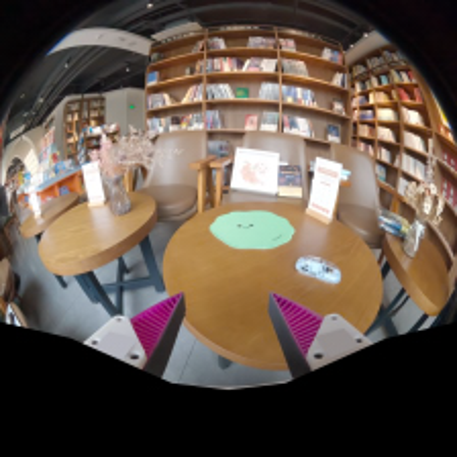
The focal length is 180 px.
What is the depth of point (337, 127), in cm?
160.3
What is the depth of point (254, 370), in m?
0.524
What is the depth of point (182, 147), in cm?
121.8
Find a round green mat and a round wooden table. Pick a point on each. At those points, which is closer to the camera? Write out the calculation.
Round green mat: pixel (254, 231), depth ≈ 51.2 cm
Round wooden table: pixel (215, 296), depth ≈ 31.3 cm
Depths: 31.3 < 51.2
Answer: round wooden table
